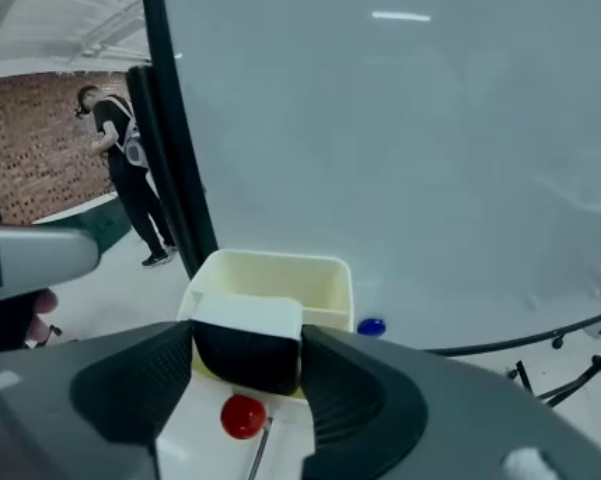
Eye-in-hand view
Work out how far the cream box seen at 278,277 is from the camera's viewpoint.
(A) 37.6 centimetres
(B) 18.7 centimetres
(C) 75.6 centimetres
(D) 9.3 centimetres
(B) 18.7 centimetres
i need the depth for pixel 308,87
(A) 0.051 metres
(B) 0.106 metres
(B) 0.106 metres
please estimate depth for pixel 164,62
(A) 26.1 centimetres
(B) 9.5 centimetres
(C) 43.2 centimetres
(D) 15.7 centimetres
(B) 9.5 centimetres
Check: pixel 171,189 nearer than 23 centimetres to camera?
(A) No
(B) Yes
(B) Yes
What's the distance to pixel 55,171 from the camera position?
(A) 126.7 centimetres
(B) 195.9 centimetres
(A) 126.7 centimetres
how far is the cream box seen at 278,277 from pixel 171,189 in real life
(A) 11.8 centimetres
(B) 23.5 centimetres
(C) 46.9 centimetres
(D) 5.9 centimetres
(A) 11.8 centimetres
